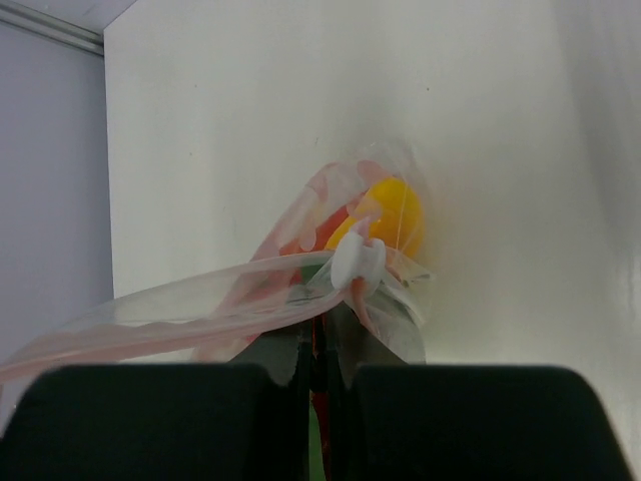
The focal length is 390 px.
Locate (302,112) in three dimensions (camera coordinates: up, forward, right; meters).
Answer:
(0.139, 0.411, -0.023)

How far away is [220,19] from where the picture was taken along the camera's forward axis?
0.49 meters

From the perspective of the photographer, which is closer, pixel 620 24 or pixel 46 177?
pixel 620 24

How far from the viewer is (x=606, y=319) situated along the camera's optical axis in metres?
0.26

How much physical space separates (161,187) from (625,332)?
56.5 cm

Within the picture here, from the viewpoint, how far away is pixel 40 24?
0.64 meters

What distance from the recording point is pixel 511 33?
289 millimetres

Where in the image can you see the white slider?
(356,260)

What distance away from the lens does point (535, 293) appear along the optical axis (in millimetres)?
282

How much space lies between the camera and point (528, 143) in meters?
0.28

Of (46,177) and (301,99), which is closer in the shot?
(301,99)

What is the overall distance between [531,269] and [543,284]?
13mm

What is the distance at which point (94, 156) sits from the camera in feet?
2.35

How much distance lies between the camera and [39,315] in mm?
635

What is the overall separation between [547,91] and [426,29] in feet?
0.38

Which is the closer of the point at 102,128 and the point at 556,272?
the point at 556,272

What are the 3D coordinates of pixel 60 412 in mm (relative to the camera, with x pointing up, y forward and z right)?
(-14, 31, -21)

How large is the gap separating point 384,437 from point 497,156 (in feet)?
1.00
